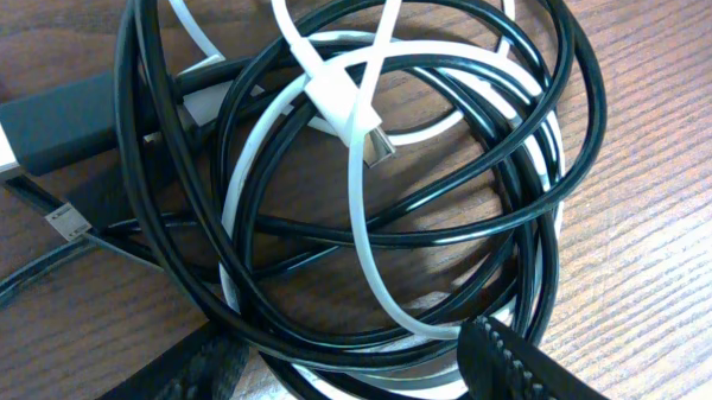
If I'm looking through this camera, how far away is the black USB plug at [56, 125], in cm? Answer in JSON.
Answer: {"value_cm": 7.7}
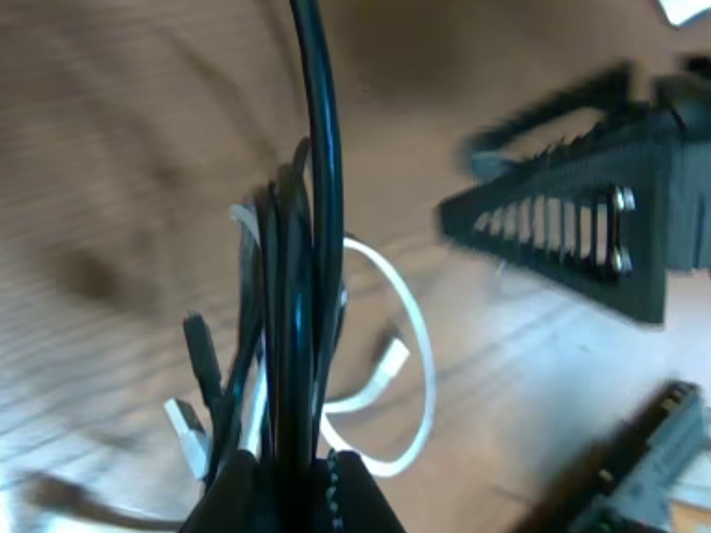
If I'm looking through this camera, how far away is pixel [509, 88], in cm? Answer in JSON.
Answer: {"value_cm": 40.6}
